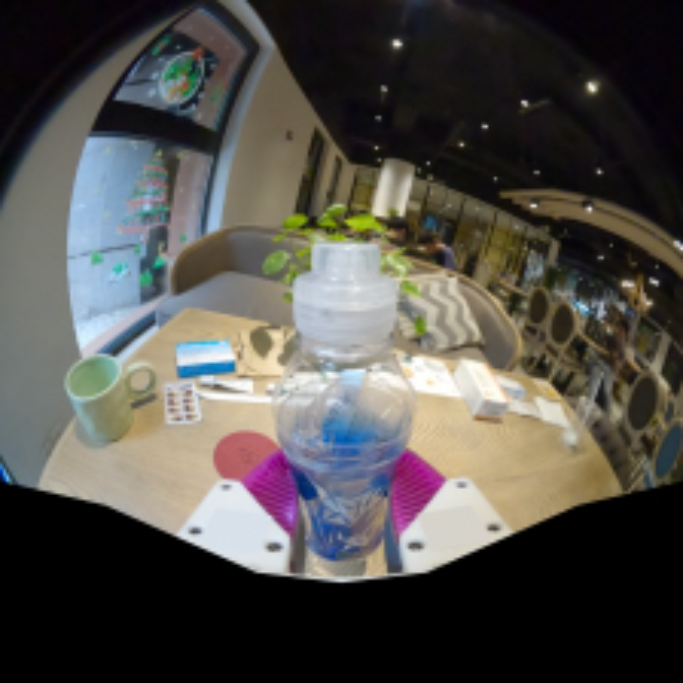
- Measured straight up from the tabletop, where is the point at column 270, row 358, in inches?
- It's 0.6 inches up.
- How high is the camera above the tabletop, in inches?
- It's 11.3 inches up.
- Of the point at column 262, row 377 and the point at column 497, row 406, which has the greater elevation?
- It's the point at column 497, row 406.
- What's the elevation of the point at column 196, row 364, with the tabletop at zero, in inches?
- Its height is 0.9 inches.
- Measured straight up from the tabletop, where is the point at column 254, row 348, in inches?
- It's 1.2 inches up.
